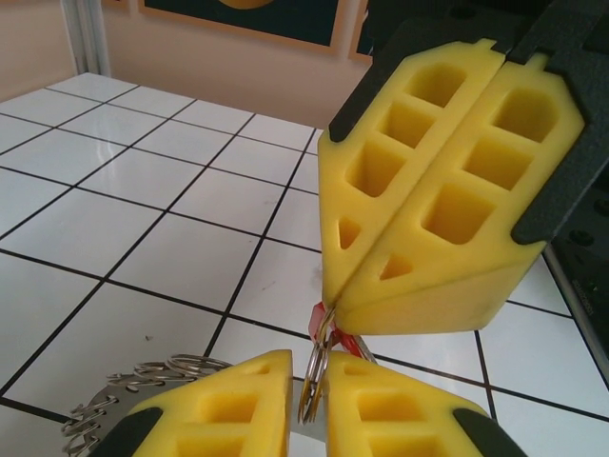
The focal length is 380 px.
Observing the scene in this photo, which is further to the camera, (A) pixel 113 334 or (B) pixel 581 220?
(A) pixel 113 334

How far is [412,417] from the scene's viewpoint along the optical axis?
70 millimetres

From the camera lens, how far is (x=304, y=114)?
0.637 meters

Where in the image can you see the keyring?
(144, 380)

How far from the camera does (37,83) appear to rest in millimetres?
572

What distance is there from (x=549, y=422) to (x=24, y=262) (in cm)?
40.5

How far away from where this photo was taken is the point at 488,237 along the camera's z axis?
6.8 centimetres

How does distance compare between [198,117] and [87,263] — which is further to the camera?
[198,117]

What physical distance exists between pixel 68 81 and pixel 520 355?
2.281 ft

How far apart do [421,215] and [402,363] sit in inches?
9.15

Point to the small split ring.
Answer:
[311,382]

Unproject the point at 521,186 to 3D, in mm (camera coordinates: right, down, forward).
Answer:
(40, -8, 68)

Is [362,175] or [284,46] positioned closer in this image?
[362,175]

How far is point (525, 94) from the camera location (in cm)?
7.4

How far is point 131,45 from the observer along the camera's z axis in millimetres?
643

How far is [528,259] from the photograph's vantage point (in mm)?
65

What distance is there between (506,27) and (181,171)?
15.58 inches

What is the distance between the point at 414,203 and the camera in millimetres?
75

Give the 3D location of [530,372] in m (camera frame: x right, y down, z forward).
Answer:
(0.176, 0.110, 0.288)
